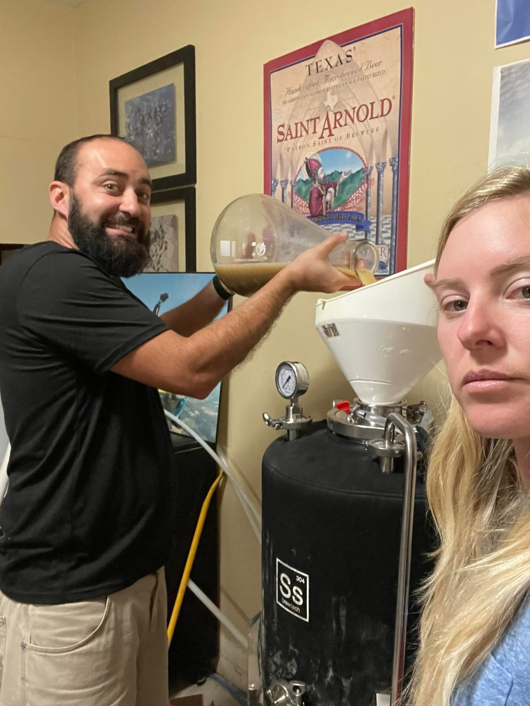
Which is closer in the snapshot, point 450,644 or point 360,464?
point 450,644

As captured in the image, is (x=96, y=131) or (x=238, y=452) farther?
(x=96, y=131)

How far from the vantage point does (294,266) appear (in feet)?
3.59

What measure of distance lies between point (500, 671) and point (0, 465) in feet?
5.16

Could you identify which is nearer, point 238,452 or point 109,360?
point 109,360

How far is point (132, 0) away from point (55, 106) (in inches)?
23.5

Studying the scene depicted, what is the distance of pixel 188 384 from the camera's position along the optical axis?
1086mm

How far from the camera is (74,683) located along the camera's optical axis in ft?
3.65

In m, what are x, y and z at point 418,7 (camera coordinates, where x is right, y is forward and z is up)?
(0.34, 1.22, 0.77)

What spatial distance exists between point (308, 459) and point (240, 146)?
1.07 metres

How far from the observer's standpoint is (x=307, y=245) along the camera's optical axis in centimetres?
125

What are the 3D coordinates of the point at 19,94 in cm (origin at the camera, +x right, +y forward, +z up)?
(-103, 229, 108)

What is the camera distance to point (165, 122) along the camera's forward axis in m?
1.93

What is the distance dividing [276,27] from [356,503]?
133 centimetres

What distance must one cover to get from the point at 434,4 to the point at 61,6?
1.85m

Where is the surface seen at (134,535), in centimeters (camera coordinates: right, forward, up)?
(-28, 118, -39)

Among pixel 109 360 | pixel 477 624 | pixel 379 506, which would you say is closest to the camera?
pixel 477 624

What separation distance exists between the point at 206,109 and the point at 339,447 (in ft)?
4.13

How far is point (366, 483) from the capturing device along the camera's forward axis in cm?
90

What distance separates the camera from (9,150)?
2295 mm

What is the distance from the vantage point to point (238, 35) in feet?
5.37

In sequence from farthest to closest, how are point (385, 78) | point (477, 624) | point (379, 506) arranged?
point (385, 78) → point (379, 506) → point (477, 624)

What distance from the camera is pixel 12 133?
2293 mm
